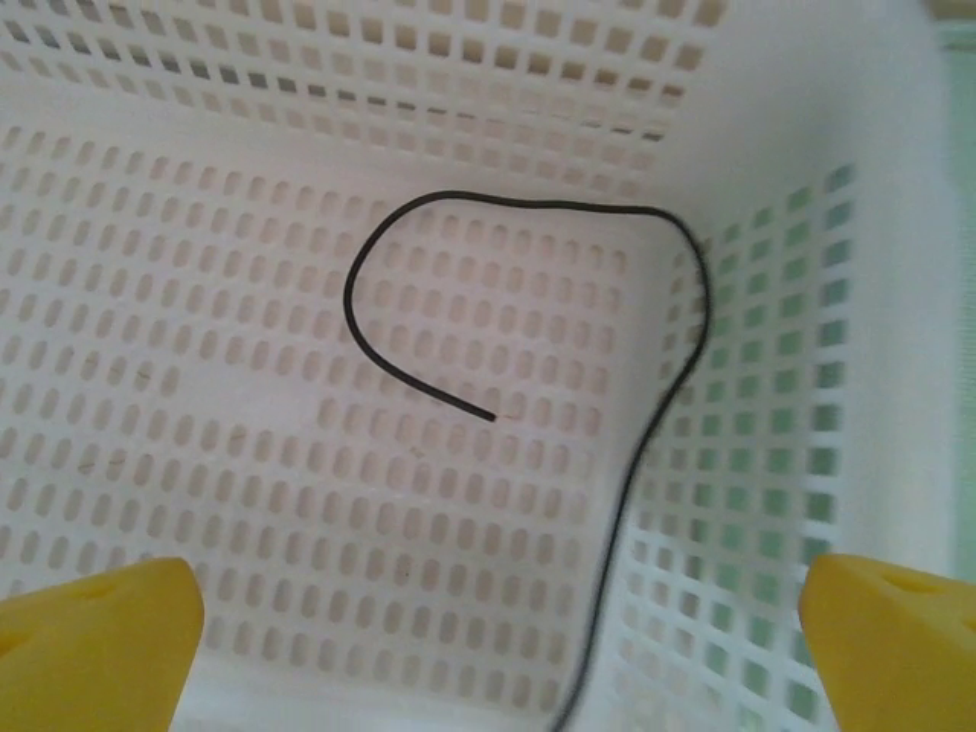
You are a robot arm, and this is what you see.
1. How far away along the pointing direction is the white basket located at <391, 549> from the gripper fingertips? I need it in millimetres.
Approximately 87 mm.
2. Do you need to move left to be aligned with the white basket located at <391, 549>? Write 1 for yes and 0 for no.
1
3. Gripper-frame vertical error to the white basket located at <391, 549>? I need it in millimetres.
73 mm down.
